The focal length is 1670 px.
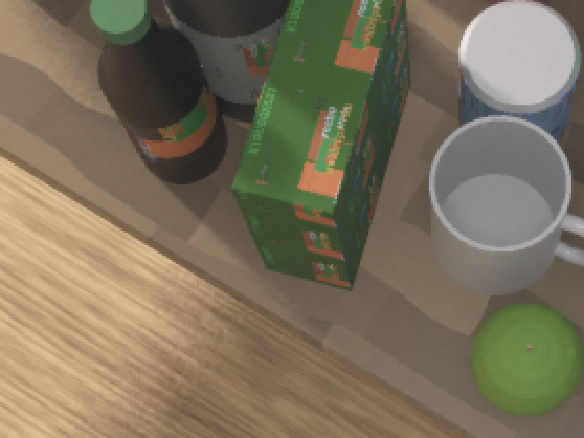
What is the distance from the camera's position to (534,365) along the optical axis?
1.001 metres

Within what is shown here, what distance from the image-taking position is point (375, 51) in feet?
3.065

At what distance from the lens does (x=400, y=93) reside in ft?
3.541

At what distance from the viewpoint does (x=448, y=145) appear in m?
0.995

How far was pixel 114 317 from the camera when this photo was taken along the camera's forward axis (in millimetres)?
1739
